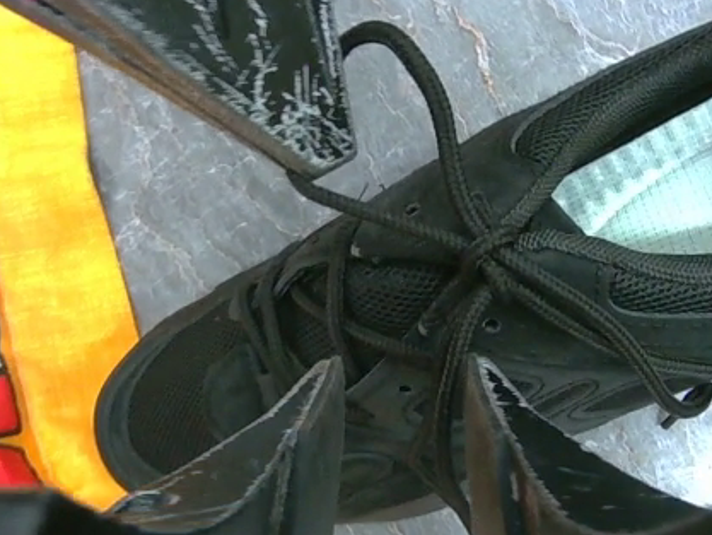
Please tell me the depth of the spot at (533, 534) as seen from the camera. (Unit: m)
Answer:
0.059 metres
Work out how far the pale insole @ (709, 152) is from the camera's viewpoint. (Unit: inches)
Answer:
7.2 inches
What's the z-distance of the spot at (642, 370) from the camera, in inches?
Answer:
5.8 inches
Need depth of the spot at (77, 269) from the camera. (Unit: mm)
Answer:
295 millimetres
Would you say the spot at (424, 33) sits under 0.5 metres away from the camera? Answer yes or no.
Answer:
yes
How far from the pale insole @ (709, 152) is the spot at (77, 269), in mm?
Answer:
247 millimetres
